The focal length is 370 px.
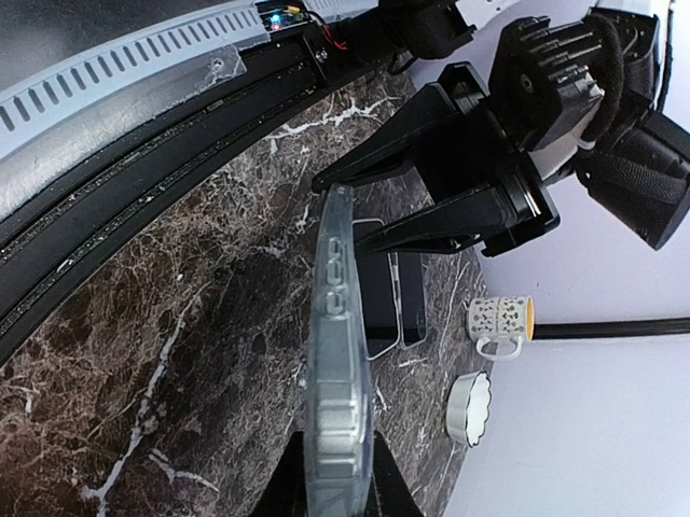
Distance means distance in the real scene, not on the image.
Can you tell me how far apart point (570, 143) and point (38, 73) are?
0.958 ft

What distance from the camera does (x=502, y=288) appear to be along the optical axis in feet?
2.729

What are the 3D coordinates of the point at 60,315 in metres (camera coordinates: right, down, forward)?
(-0.159, 0.032, 0.172)

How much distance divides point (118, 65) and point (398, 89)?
1.390 ft

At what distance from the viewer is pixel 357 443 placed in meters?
0.053

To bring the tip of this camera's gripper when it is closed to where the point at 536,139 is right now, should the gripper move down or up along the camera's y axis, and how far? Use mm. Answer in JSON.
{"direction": "up", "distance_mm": 96}

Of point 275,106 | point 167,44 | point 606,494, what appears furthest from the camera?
point 606,494

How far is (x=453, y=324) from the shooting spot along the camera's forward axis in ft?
1.989

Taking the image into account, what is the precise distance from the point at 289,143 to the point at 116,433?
278mm

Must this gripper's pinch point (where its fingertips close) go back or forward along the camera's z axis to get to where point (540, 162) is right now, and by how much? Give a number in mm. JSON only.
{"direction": "forward", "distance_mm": 61}

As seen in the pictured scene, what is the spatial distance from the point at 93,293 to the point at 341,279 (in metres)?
0.179

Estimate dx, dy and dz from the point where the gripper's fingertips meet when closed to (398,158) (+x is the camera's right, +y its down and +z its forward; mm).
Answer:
(34, -105, 97)

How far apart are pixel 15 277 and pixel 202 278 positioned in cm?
13.0

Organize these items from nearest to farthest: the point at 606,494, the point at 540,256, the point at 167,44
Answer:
the point at 167,44, the point at 606,494, the point at 540,256

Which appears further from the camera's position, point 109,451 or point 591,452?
point 591,452

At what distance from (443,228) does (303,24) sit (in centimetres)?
32.6

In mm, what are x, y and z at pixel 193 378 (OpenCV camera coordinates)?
(-100, 84, 238)

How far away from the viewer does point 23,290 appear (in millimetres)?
155

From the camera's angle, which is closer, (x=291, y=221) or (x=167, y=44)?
(x=167, y=44)

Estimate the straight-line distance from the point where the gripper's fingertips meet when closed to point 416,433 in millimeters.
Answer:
459

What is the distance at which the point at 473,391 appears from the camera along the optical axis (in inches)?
23.91

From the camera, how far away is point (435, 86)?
16.0 centimetres

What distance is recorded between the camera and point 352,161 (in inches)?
6.57

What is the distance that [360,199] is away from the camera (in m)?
0.412

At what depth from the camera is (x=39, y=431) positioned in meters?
0.150

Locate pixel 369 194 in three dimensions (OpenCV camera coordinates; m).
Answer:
(0.041, -0.076, 0.428)

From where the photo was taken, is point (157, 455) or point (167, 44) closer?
point (157, 455)
